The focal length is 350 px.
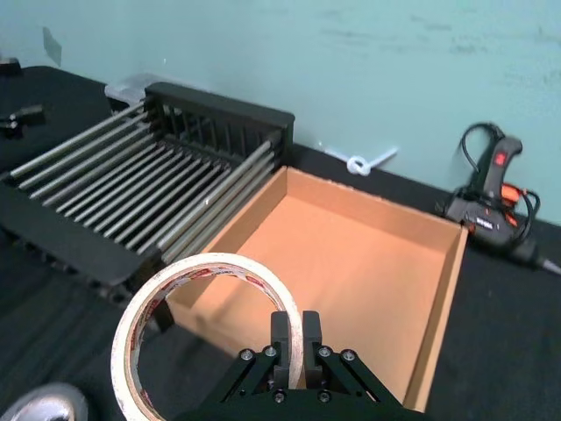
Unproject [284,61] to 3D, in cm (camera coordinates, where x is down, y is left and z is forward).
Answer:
(-19.8, -0.2, 44.2)

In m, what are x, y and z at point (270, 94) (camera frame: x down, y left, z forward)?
(-0.171, 0.017, 0.485)

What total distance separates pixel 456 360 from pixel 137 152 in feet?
1.438

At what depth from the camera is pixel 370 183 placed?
17.16 inches

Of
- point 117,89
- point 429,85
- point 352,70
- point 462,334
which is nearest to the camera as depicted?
point 462,334

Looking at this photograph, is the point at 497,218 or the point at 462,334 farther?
the point at 497,218

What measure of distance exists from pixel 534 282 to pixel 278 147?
0.285 m

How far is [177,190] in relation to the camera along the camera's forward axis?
1.338 feet

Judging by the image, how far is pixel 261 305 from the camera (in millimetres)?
309

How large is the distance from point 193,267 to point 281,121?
235 mm

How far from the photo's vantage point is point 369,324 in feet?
0.965

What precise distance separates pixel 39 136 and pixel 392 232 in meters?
0.546

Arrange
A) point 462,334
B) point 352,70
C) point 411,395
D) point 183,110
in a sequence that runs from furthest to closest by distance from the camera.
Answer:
point 183,110 → point 352,70 → point 462,334 → point 411,395

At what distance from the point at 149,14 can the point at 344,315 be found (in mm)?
523

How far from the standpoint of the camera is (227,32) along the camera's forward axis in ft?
1.522

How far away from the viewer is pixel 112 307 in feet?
1.014

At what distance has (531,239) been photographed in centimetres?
33.0

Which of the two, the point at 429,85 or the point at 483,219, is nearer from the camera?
the point at 483,219

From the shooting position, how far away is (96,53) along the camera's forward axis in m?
0.656

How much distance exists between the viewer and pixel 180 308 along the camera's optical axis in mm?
270

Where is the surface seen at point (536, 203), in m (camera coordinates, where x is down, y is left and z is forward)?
(-0.011, -0.242, 0.327)

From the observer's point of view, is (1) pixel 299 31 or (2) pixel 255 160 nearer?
(2) pixel 255 160

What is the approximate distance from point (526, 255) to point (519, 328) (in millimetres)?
74
